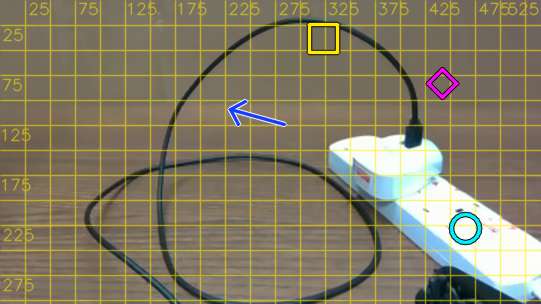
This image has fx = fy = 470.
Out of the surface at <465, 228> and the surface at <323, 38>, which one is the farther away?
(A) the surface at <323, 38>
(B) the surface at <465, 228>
A
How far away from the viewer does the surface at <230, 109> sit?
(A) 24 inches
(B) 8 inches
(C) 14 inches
A
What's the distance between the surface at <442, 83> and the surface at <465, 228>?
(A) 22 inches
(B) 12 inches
B
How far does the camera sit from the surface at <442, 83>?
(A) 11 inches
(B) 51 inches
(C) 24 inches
C
